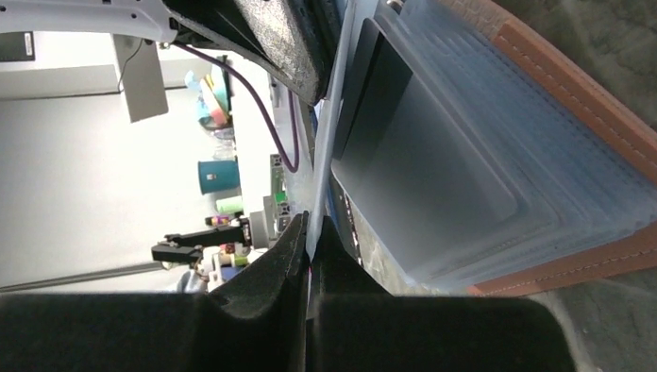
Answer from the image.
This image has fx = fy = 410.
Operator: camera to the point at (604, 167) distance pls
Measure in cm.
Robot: 9
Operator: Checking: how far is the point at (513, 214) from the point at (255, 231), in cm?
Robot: 111
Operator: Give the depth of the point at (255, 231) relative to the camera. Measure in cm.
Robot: 117
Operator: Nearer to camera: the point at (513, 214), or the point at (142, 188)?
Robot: point at (513, 214)
